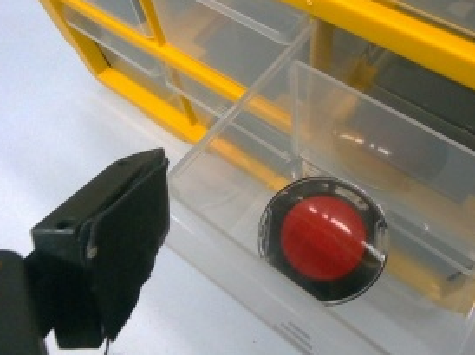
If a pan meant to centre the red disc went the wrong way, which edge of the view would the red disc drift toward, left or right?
right
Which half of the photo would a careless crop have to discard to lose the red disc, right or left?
right
